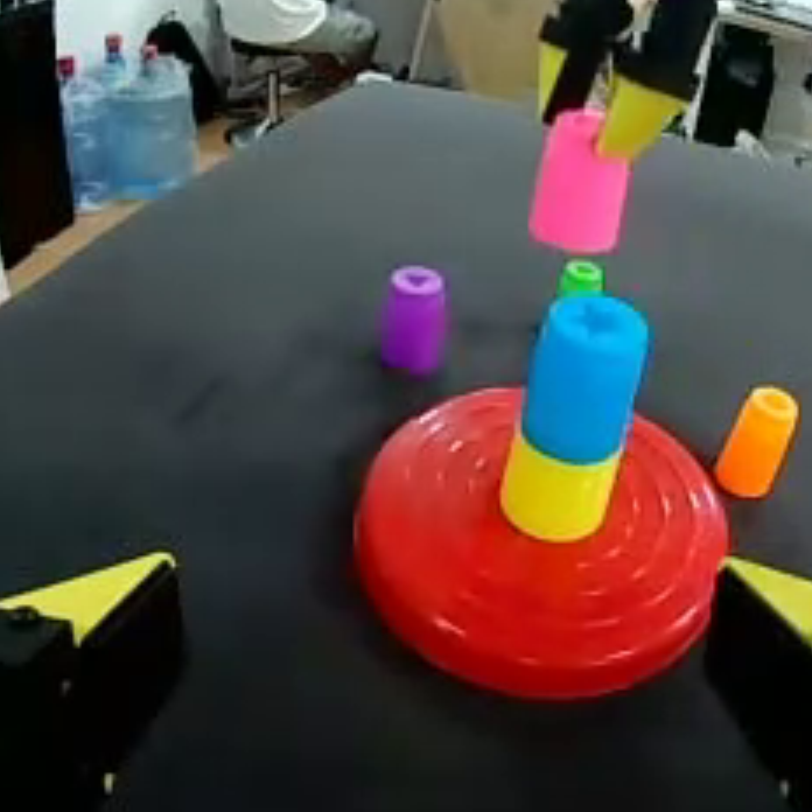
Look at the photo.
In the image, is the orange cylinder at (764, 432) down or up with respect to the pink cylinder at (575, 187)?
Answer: down
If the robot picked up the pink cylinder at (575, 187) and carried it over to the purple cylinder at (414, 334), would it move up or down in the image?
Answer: down
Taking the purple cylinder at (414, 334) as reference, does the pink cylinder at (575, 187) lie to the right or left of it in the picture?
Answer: right
